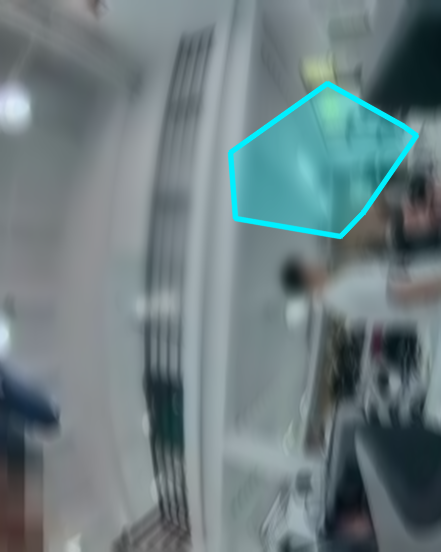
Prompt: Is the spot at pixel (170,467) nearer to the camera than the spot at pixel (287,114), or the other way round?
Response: Should be the spot at pixel (170,467).

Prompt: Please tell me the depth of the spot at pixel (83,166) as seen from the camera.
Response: Its depth is about 4.30 metres.

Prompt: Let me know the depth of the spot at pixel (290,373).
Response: Roughly 5.72 metres from the viewpoint.

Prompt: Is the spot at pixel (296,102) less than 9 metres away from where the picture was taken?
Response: Yep.

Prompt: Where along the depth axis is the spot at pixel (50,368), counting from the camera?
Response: The spot at pixel (50,368) sits about 4.34 metres away.

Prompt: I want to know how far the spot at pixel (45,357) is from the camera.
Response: It's roughly 4.35 metres from the lens.

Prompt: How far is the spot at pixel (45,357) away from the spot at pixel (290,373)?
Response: Best guess: 5.73 metres.

